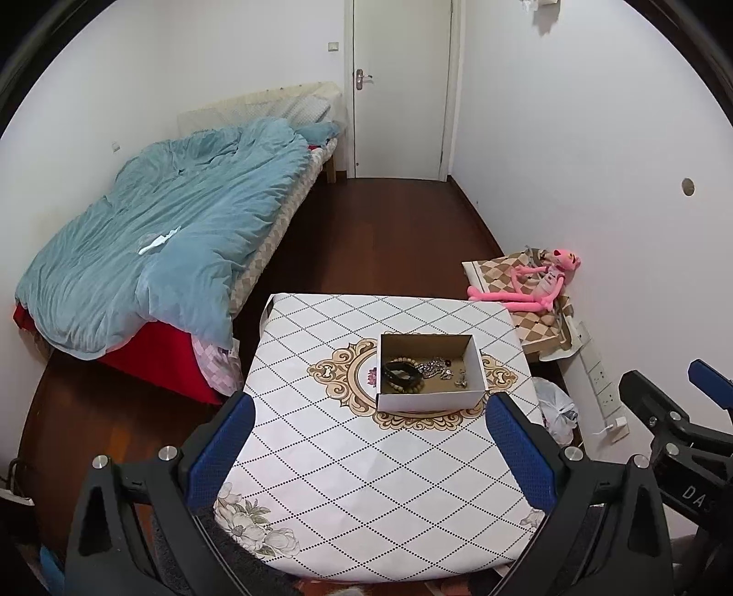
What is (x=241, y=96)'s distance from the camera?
1.648m

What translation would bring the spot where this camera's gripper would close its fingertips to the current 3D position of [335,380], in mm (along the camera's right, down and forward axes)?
(-61, 93, 376)

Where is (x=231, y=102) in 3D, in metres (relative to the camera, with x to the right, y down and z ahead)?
(-1.160, -1.762, 1.671)

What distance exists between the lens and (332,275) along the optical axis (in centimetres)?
141.2

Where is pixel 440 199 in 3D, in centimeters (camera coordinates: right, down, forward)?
(58.3, -90.5, 210.5)

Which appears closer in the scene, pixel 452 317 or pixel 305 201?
pixel 452 317

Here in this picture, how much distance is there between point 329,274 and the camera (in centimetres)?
141.8

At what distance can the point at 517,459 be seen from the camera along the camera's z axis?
7.9cm

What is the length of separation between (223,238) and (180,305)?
0.215 m

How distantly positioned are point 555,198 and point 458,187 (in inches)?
54.79

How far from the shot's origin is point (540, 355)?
0.821 m

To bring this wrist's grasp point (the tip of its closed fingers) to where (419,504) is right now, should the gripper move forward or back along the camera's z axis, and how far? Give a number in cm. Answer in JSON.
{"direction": "forward", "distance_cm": 21.9}

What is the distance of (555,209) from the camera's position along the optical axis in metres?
0.903

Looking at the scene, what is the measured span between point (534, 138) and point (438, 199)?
1.180 meters

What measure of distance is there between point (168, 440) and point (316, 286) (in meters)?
0.980

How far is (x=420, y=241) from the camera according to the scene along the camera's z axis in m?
1.655

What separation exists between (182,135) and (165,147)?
58.9cm

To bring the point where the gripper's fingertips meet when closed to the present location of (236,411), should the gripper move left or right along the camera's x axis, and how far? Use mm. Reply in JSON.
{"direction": "left", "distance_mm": 50}

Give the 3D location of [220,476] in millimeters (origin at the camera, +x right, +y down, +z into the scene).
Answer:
(-51, 57, 75)

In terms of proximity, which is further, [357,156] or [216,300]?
[357,156]

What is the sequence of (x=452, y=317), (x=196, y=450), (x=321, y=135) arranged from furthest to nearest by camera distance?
(x=321, y=135), (x=452, y=317), (x=196, y=450)

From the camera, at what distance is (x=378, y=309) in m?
0.633

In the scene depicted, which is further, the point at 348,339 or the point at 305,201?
the point at 305,201

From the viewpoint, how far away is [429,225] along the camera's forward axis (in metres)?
1.800

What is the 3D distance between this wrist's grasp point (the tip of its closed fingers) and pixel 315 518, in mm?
350

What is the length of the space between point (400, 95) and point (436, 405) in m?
2.388

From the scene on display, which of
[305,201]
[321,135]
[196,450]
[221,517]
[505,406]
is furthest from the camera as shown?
[305,201]
